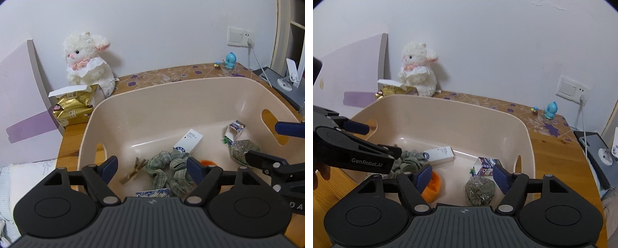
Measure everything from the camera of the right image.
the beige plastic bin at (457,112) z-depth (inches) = 10.6
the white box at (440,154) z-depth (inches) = 11.4
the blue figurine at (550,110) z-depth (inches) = 18.8
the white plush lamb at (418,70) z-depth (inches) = 17.7
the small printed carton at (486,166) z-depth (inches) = 10.1
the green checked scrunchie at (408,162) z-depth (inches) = 9.4
